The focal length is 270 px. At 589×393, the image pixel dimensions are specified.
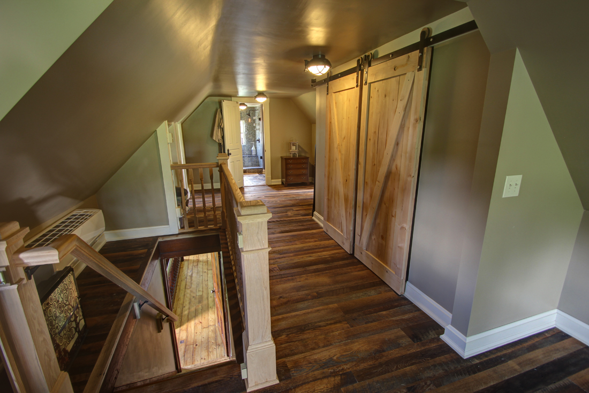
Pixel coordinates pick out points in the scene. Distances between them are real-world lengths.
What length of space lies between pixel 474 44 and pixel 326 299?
2.09 metres

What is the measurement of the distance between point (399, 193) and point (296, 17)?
1527 mm

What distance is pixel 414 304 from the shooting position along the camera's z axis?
225 centimetres

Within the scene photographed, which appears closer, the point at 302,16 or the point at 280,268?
the point at 302,16

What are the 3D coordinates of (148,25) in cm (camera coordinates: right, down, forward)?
(-68, -80, 127)

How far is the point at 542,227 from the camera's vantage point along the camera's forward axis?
172 centimetres

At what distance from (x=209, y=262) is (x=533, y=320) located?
20.7 ft

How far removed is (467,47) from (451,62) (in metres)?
0.13

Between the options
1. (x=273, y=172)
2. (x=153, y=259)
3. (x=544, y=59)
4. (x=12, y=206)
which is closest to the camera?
(x=544, y=59)

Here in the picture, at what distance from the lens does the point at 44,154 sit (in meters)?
1.42

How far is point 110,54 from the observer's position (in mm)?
1160

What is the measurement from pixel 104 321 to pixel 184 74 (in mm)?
2218

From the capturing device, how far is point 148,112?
238 centimetres

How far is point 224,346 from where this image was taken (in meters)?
4.96

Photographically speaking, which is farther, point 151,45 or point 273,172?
point 273,172

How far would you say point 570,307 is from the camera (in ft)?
6.21

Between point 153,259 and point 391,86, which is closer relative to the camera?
point 391,86

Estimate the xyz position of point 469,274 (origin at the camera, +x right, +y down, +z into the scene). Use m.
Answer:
(1.08, 0.48, 1.67)

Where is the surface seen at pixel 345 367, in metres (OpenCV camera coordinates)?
(0.31, 1.06, 1.68)

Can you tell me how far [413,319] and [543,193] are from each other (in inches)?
47.8

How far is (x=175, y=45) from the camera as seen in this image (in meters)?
1.73

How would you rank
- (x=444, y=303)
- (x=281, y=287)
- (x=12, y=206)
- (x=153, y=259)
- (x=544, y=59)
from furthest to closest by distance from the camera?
(x=153, y=259) > (x=281, y=287) > (x=444, y=303) > (x=12, y=206) > (x=544, y=59)

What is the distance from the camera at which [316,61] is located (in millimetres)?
2664
